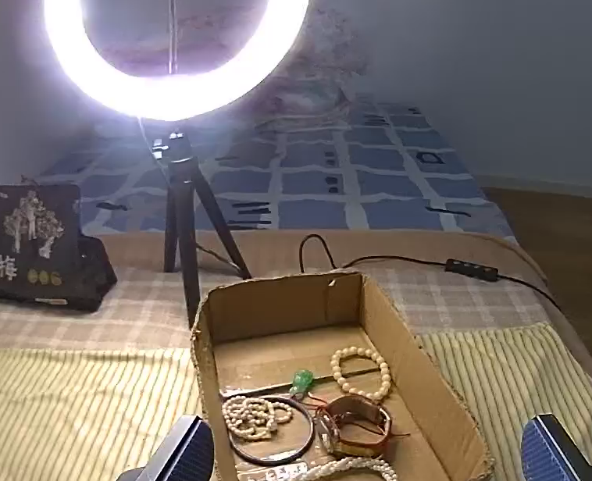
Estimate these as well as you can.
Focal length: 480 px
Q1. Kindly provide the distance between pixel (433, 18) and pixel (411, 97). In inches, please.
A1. 12.3 inches

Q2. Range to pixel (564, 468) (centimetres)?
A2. 8.0 centimetres

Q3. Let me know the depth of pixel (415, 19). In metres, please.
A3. 1.536 metres

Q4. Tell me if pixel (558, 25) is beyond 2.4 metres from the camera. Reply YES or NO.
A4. NO

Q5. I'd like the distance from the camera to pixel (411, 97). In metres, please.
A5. 1.676 metres

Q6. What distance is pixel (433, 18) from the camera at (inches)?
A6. 60.1 inches

